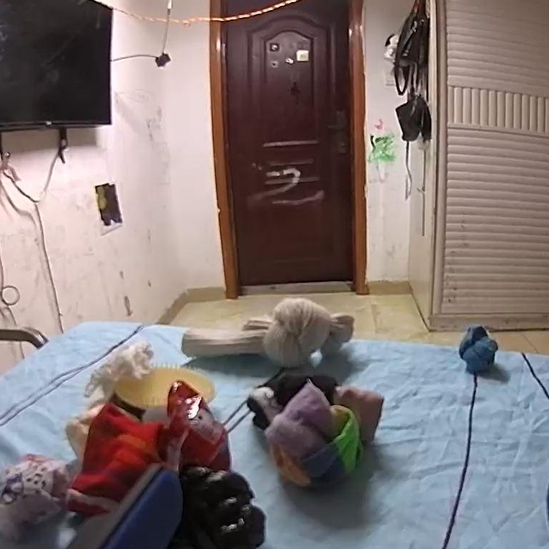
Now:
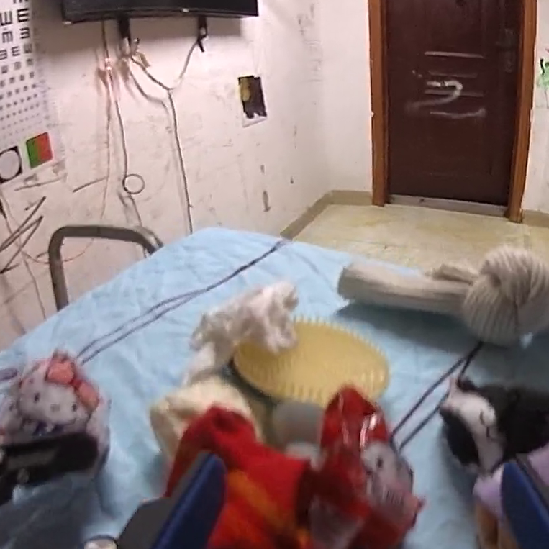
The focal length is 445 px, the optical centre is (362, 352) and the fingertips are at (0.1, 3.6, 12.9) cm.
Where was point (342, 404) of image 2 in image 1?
[176, 388]
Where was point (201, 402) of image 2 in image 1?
[97, 413]
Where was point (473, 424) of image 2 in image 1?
[261, 401]
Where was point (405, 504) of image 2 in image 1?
[214, 431]
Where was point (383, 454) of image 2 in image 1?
[203, 414]
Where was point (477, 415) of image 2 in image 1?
[262, 395]
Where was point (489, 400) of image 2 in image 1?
[269, 386]
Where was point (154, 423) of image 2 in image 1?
[69, 435]
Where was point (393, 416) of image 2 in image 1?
[222, 417]
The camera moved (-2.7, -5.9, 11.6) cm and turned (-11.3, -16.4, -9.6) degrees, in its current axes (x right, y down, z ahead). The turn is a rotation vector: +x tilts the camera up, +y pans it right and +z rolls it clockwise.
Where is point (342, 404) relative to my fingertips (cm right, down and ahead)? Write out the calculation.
In image 1: (176, 388)
Lens distortion: significant, but it mostly cancels in the depth
Without the rotation = (176, 388) rotated by (11.3, 16.4, 9.6) degrees = (316, 281)
Shift in y = 281 − 404 = -123 px
Pixels from centre = 281 − 352 = -71 px
Depth = (focal length × move down − pixels from centre × move ahead) / shift = (445 × (-5.9) − (-71) × 11.6) / (-123) = (-2625.5 − (-823.6)) / (-123) = -1801.9 / (-123) = 14.6 cm
Right of the camera = (x − centre x) × depth / focal length = (342 − 362) × 14.6 / 445 = -0.7 cm
Down from the camera = (y − centre y) × depth / focal length = (404 − 352) × 14.6 / 445 = 1.7 cm
Offset = (right, down, depth) − fingertips = (-0.7, 1.7, 14.6) − (0.1, 3.6, 12.9) = (-0.8, -1.9, 1.7) cm
If I closed now, would that point be between the fingertips? no
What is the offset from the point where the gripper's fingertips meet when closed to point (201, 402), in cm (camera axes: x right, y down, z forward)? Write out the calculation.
In image 1: (97, 413)
Lens distortion: significant, but it mostly cancels in the depth
Without the rotation = (97, 413) rotated by (11.3, 16.4, 9.6) degrees = (249, 293)
Shift in y = 293 − 402 = -109 px
Pixels from centre = 293 − 352 = -59 px
Depth = (focal length × move down − pixels from centre × move ahead) / shift = (445 × (-5.9) − (-59) × 11.6) / (-109) = (-2625.5 − (-684.4)) / (-109) = -1941.1 / (-109) = 17.8 cm
Right of the camera ≈ -6.8 cm
Down from the camera ≈ 2.1 cm
Offset = (right, down, depth) − fingertips = (-6.8, 2.1, 17.8) − (0.1, 3.6, 12.9) = (-6.9, -1.5, 4.9) cm
If I closed now, would that point be between the fingertips? no
